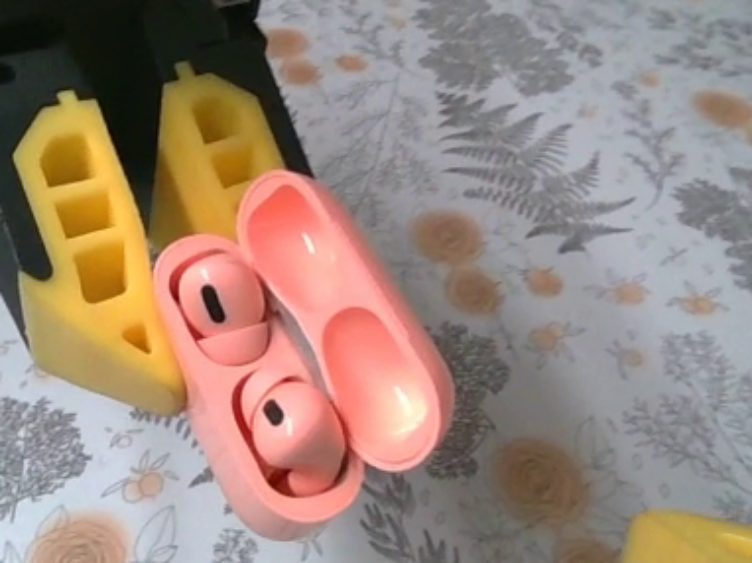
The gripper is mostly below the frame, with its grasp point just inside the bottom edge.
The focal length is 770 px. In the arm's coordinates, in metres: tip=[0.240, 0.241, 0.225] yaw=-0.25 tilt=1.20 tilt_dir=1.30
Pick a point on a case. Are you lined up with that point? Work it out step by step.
Case: pixel (315, 380)
Where the gripper would land, going straight down: below the image
Gap right in the image ≈ 0.009 m
Gap up in the image ≈ 0.042 m
Image right, in the arm's axes = (cos(yaw), sin(yaw)) = (cos(-0.25), sin(-0.25)) = (0.969, -0.247)
Image up, in the arm's axes = (-sin(yaw), cos(yaw)) = (0.247, 0.969)
Move = gap right × image right + gap up × image up = 0.009 × (0.969, -0.247) + 0.042 × (0.247, 0.969) = (0.019, 0.038) m
Target = tip + move = (0.240, 0.241) + (0.019, 0.038) = (0.259, 0.279) m
Length of the move = √(0.019² + 0.038²) = 0.042 m
Lined up (within 0.02 m)? 0.042 ≥ 0.02, so no
